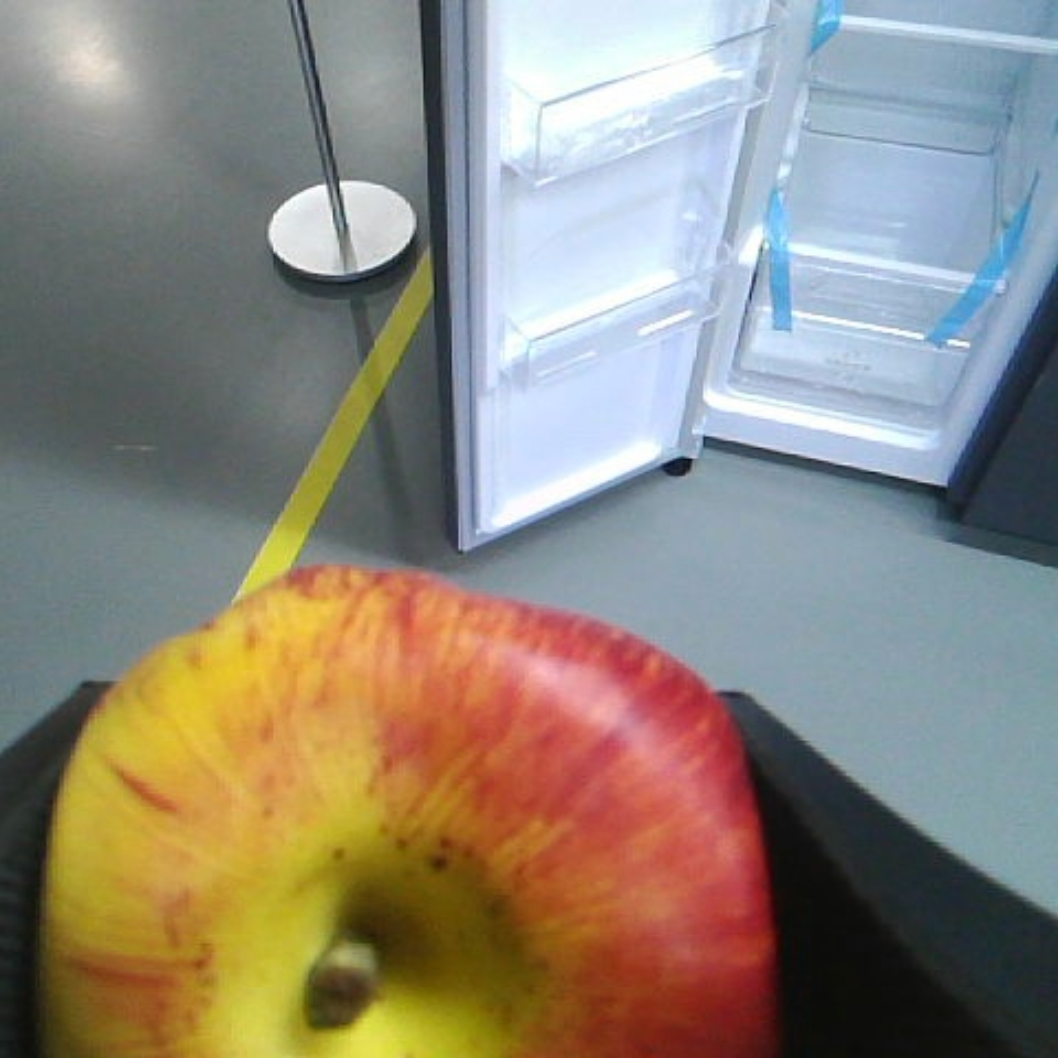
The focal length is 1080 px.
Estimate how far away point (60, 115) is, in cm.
239.9
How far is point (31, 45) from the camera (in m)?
2.611
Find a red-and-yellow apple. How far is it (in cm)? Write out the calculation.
Position in the image: (413, 818)
Opposite edges: (56, 811), (754, 811)
Size in the image = 754 - 56 = 698 px
True size ≈ 5.8 cm
Distance from the camera = focal length * true size / size in the image = 1080 * 5.8 / 698 = 9.0 cm
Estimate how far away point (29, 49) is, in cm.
259.6
